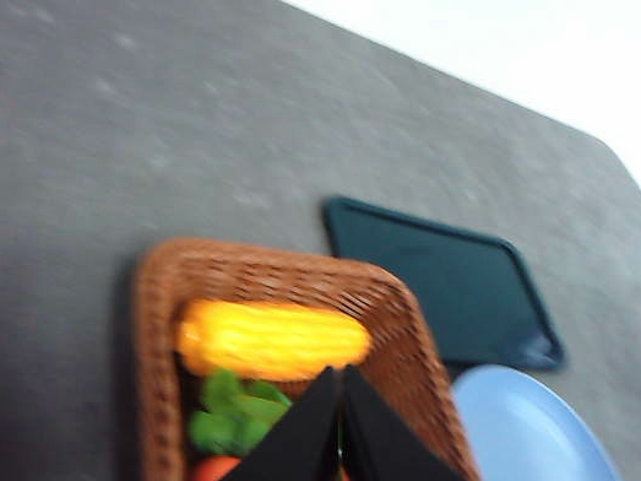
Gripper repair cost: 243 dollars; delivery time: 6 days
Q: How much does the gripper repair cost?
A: The gripper repair costs 243 dollars.
Q: Is it the case that pixel (164, 230) lies farther from the camera than pixel (318, 454)? Yes or no?
A: yes
Q: closer to camera: the basket seen at (158, 319) or pixel (575, 333)?
A: the basket seen at (158, 319)
Q: Say which is nearer to the lens: pixel (293, 469) or pixel (39, 390).
A: pixel (293, 469)
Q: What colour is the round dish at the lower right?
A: Light blue
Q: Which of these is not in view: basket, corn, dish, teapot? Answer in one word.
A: Teapot
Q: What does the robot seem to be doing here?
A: It seems to be reaching into a basket of toy-like food, perhaps to pick something up.
